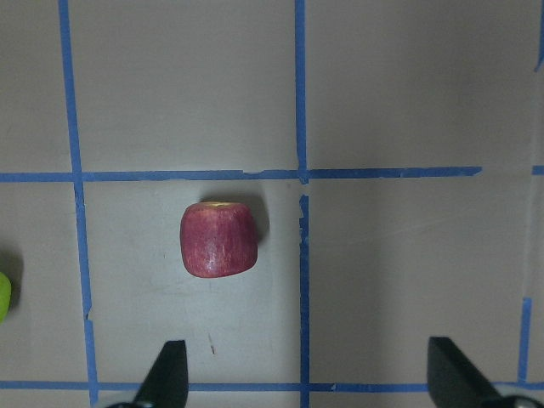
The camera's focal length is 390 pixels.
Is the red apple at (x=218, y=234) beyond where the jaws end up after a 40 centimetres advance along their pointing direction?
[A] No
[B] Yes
[A] No
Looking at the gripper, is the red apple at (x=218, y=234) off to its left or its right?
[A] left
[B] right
[A] left
